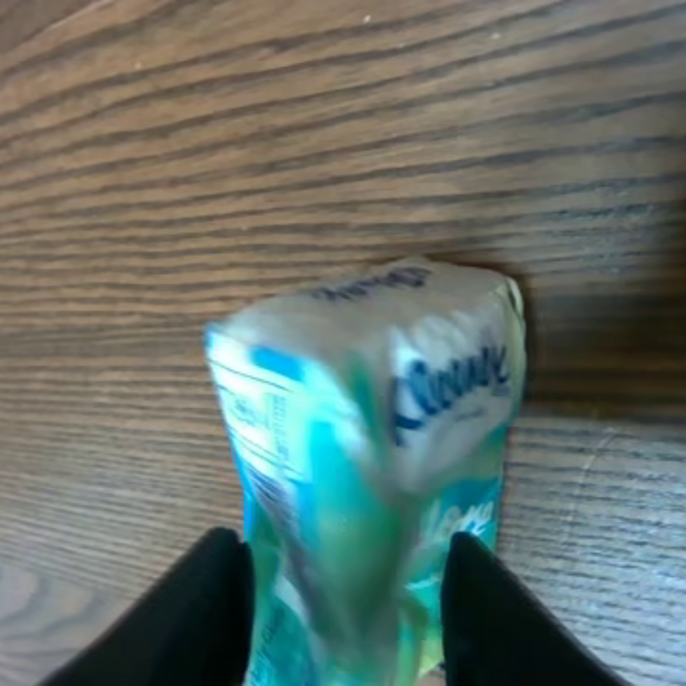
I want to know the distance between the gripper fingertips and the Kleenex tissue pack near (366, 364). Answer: 0.037 m
